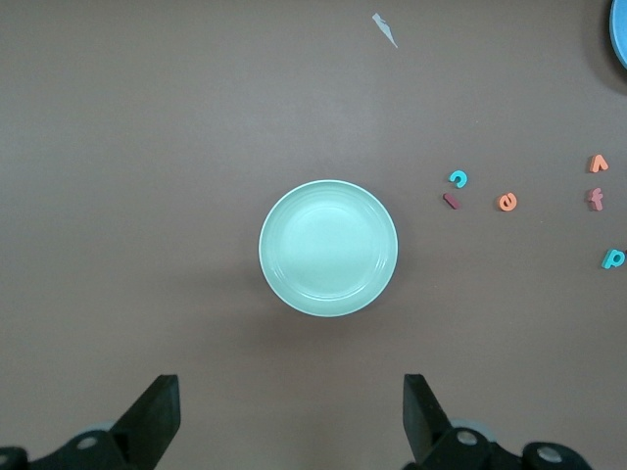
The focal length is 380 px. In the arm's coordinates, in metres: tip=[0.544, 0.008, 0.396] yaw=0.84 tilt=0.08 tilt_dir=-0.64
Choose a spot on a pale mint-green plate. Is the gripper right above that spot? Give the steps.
Pale mint-green plate: pixel (327, 239)
Spot straight below the gripper: (307, 236)
Error right in the picture: about 0.029 m
Error up in the picture: about -0.006 m
Picture right, in the arm's axes = (cos(yaw), sin(yaw)) = (cos(0.84), sin(0.84)) = (0.667, 0.745)
Picture up, in the arm's axes = (-sin(yaw), cos(yaw)) = (-0.745, 0.667)
Move = error right * picture right + error up * picture up = 0.029 * (0.667, 0.745) + (-0.006) * (-0.745, 0.667) = (0.024, 0.018) m
New position = tip + move = (0.544, 0.008) + (0.024, 0.018) = (0.568, 0.026) m
Length of the move = sqrt(0.024^2 + 0.018^2) = 0.030 m
Lined up (within 0.02 m)? 0.030 >= 0.02, so no
